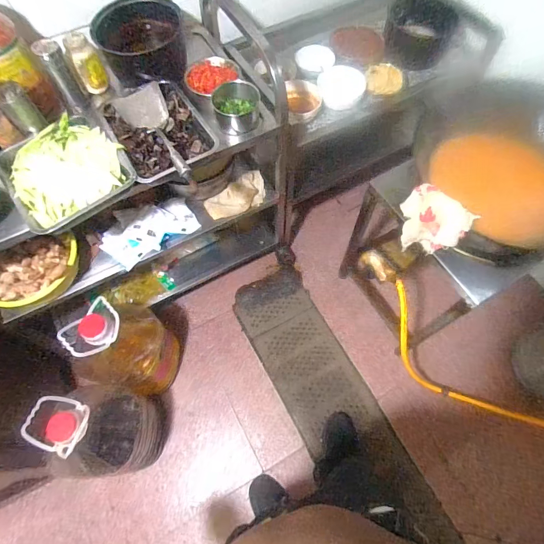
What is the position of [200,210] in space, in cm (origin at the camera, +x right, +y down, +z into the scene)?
(-23.6, -20.2, 117.1)

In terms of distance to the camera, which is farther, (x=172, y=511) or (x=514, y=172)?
(x=172, y=511)

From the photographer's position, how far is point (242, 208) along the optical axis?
45.87 inches

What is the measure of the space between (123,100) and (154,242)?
38.6 cm

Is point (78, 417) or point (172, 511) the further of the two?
point (172, 511)

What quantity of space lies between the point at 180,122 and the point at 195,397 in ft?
3.19

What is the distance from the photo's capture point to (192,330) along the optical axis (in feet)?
4.91

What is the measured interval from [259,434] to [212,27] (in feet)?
4.50

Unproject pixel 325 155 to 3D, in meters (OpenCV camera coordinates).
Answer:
(0.180, -0.391, 1.193)

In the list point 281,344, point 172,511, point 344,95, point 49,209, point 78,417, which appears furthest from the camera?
point 281,344

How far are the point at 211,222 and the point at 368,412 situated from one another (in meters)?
0.92

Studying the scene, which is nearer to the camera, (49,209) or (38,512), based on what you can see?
(49,209)

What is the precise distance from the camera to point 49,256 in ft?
3.16

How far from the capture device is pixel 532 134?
90.7 centimetres

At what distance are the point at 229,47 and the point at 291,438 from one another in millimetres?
1374

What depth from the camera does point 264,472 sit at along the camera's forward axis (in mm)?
1256

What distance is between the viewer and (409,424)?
136.8 centimetres

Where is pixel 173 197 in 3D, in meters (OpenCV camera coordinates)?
(-0.317, -0.240, 1.141)

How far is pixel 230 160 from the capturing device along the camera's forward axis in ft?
3.52

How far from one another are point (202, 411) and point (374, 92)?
125.1 centimetres

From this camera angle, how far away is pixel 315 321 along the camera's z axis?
1.52 meters

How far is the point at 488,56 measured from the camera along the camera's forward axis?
1154 millimetres

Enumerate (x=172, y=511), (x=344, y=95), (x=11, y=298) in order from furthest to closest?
(x=172, y=511), (x=344, y=95), (x=11, y=298)
